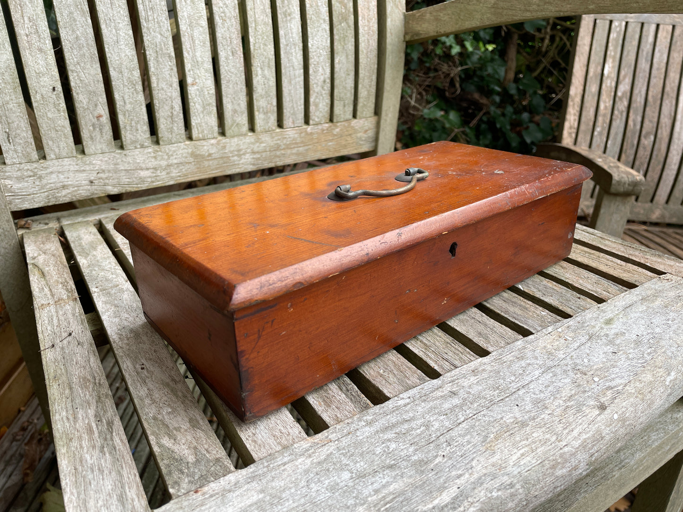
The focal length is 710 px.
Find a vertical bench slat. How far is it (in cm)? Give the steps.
Pixel: (150, 372)
Edges: (76, 223), (203, 483)
Apparent size = sqrt((203 - 76)^2 + (483 - 223)^2) = 289 px
Actual size: about 28.8 cm
Depth = focal length * actual size / apparent size = 710 * 28.8 / 289 = 70.8 cm
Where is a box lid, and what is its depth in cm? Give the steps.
Pixel: (332, 231)
Edges: (148, 254), (585, 169)
Apparent size = sqrt((585 - 148)^2 + (254 - 169)^2) = 445 px
Actual size: about 46.1 cm
Depth = focal length * actual size / apparent size = 710 * 46.1 / 445 = 73.6 cm
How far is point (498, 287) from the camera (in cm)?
87.3
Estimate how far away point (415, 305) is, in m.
0.771
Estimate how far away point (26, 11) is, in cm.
93.8
